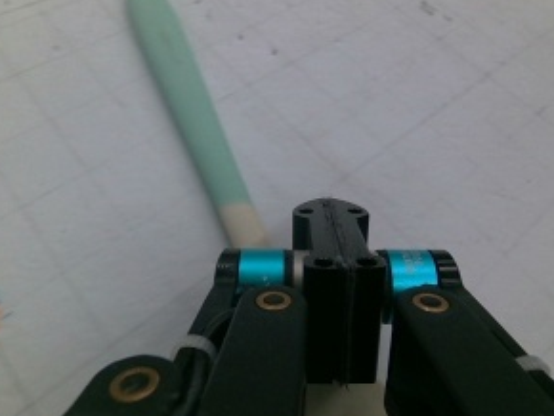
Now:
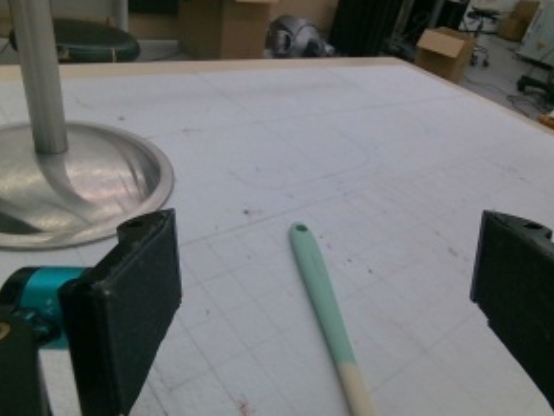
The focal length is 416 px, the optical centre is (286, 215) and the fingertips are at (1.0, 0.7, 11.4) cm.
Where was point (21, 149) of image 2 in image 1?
out of view
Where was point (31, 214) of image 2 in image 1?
out of view
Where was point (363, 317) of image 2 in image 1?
[246, 130]
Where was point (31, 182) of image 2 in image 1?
out of view
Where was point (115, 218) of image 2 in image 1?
out of view
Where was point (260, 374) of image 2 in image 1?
[33, 250]
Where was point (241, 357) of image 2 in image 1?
[5, 223]
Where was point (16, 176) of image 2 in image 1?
out of view
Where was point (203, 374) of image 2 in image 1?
out of view
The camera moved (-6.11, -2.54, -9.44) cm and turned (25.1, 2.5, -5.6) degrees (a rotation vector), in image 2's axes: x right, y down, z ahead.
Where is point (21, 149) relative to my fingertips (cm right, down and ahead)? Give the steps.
Match in image 1: out of view, so can't triangulate
Estimated depth ≈ 26.5 cm
Right of the camera = (x - centre x) · depth / focal length = (21 - 286) · 26.5 / 416 = -16.9 cm
Down from the camera = (y - centre y) · depth / focal length = (149 - 215) · 26.5 / 416 = -4.2 cm
Offset = (right, down, depth) - fingertips = (-16.9, -4.2, 26.5) - (1.0, 0.7, 11.4) = (-17.9, -4.9, 15.1) cm
Is that point where the fingertips would close? no
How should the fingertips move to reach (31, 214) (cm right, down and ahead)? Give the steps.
Match in image 1: out of view, so can't triangulate
Estimated depth ≈ 23.1 cm
Right of the camera ≈ -14.3 cm
Down from the camera ≈ 0.0 cm
Offset = (right, down, depth) - fingertips = (-14.3, 0.0, 23.1) - (1.0, 0.7, 11.4) = (-15.3, -0.7, 11.7) cm
Is that point where the fingertips would close? no
